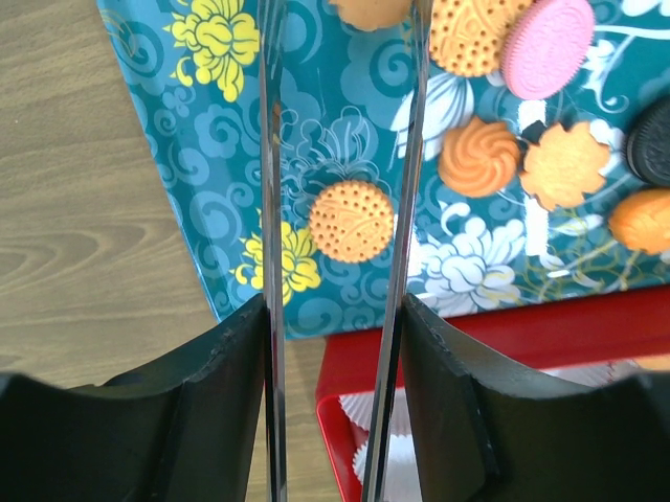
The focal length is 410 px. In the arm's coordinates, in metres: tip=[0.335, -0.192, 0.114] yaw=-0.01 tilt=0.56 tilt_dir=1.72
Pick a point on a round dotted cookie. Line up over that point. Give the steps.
Round dotted cookie: at (352, 211)
Going straight down, the gripper lands at: (350, 236)
Gap right in the image ≈ 0.001 m
Gap up in the image ≈ 0.014 m
Image right, in the arm's axes = (cos(yaw), sin(yaw)) = (cos(-0.01), sin(-0.01)) = (1.000, -0.010)
Image up, in the arm's axes = (-sin(yaw), cos(yaw)) = (0.010, 1.000)
Move = gap right × image right + gap up × image up = 0.001 × (1.000, -0.010) + 0.014 × (0.010, 1.000) = (0.001, 0.014) m
Goal = tip + move = (0.335, -0.192) + (0.001, 0.014) = (0.336, -0.178) m
Length of the move = √(0.001² + 0.014²) = 0.014 m
Lined up before the move (within 0.02 m)? 0.014 < 0.02, so yes
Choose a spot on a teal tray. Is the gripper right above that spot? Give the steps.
Teal tray: at (489, 253)
Going straight down, the gripper lands at: (350, 236)
Gap right in the image ≈ 0.081 m
Gap up in the image ≈ -0.013 m
Image right, in the arm's axes = (cos(yaw), sin(yaw)) = (cos(-0.01), sin(-0.01)) = (1.000, -0.010)
Image up, in the arm's axes = (-sin(yaw), cos(yaw)) = (0.010, 1.000)
Move = gap right × image right + gap up × image up = 0.081 × (1.000, -0.010) + (-0.013) × (0.010, 1.000) = (0.081, -0.014) m
Goal = tip + move = (0.335, -0.192) + (0.081, -0.014) = (0.416, -0.206) m
Length of the move = √(0.081² + (-0.014)²) = 0.082 m
Lined up (within 0.02 m)? 0.082 ≥ 0.02, so no
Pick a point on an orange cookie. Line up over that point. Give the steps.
Orange cookie: at (561, 166)
Going straight down, the gripper lands at: (350, 236)
Gap right in the image ≈ 0.107 m
Gap up in the image ≈ 0.040 m
Image right, in the arm's axes = (cos(yaw), sin(yaw)) = (cos(-0.01), sin(-0.01)) = (1.000, -0.010)
Image up, in the arm's axes = (-sin(yaw), cos(yaw)) = (0.010, 1.000)
Move = gap right × image right + gap up × image up = 0.107 × (1.000, -0.010) + 0.040 × (0.010, 1.000) = (0.107, 0.039) m
Goal = tip + move = (0.335, -0.192) + (0.107, 0.039) = (0.442, -0.153) m
Length of the move = √(0.107² + 0.039²) = 0.114 m
Lined up before the move (within 0.02 m)? 0.114 ≥ 0.02, so no
